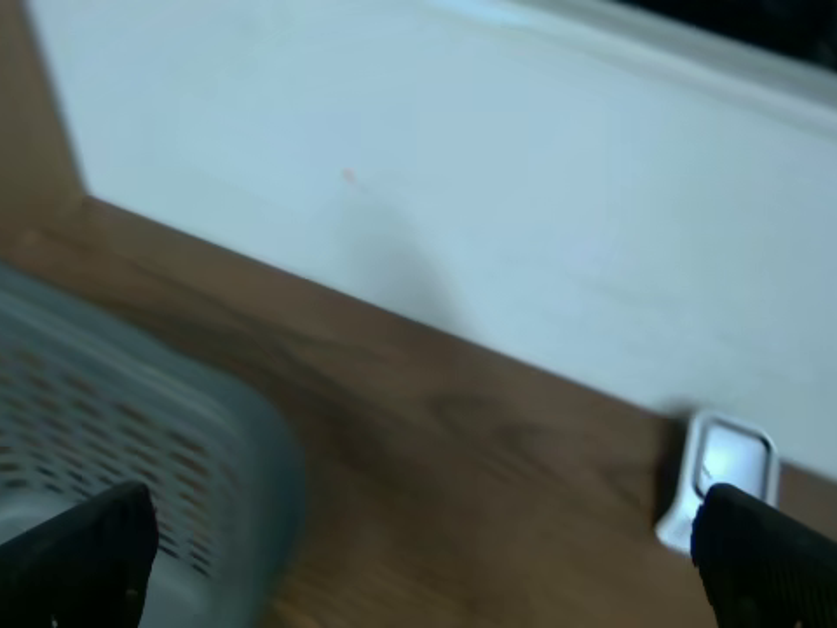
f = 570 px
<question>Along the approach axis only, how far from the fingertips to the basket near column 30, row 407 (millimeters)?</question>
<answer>217 mm</answer>
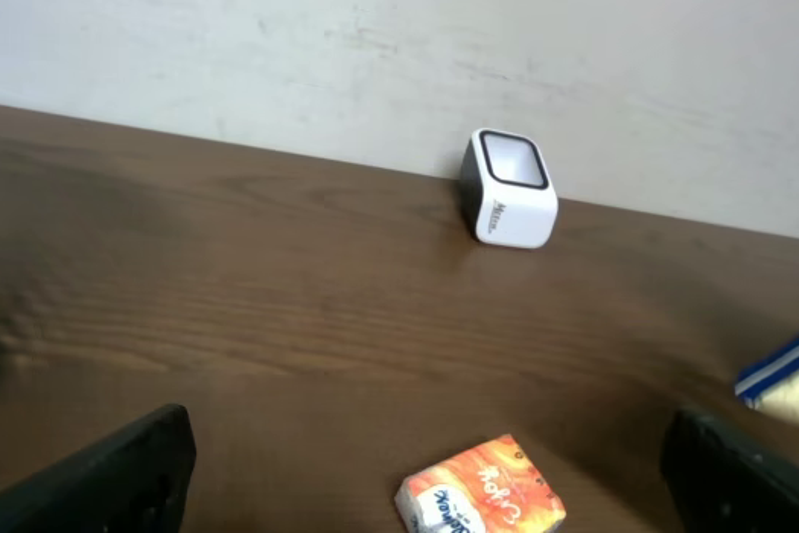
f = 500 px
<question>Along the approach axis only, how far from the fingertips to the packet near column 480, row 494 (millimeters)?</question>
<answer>102 mm</answer>
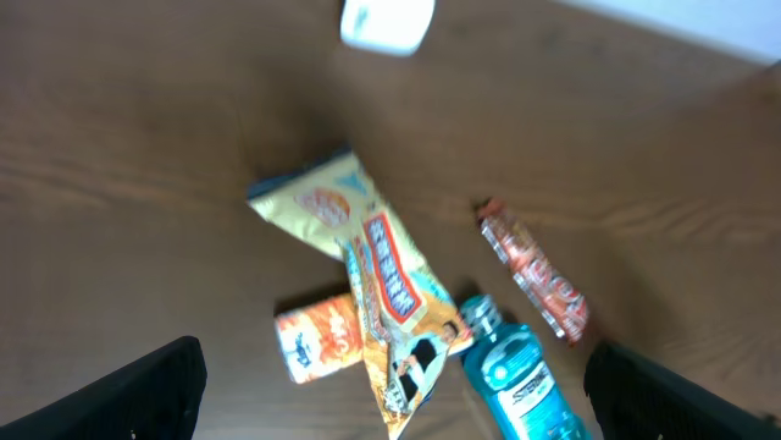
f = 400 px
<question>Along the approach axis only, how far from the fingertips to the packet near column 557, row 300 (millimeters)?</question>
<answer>252 mm</answer>
